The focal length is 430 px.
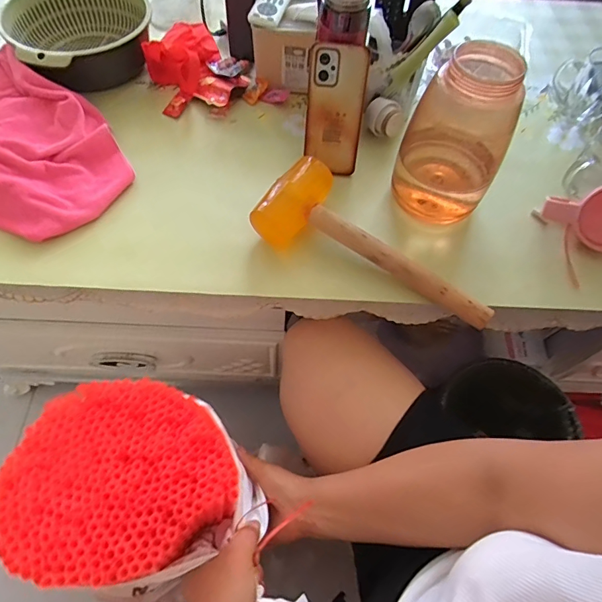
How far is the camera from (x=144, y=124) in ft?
2.23

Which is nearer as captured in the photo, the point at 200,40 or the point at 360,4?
the point at 360,4

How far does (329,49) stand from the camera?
0.54 metres

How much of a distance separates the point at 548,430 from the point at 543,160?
0.43m

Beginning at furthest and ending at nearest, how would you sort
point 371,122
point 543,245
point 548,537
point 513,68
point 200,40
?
point 200,40 → point 371,122 → point 543,245 → point 513,68 → point 548,537

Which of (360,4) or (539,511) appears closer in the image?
(539,511)

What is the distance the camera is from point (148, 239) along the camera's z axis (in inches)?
21.89

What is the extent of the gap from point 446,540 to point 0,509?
391mm

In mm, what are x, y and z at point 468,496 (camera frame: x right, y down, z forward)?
(150, 175, 385)

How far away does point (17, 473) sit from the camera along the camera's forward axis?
36.5cm

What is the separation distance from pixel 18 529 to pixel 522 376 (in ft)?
2.37

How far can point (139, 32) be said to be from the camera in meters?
0.69

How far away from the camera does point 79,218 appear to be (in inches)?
22.06

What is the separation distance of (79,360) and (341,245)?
1.734ft

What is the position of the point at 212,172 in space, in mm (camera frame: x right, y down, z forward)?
(-129, -185, 622)

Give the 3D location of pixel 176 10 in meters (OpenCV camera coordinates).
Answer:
(-0.248, -0.576, 0.854)

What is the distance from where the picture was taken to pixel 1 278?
0.52m

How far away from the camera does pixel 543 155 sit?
0.64m

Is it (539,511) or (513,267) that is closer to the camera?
(539,511)

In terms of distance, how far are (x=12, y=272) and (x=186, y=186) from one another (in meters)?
0.24

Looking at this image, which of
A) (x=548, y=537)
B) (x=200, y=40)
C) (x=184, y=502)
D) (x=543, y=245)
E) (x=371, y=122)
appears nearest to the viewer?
(x=548, y=537)

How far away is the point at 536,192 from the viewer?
2.064ft

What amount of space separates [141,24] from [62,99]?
197 mm
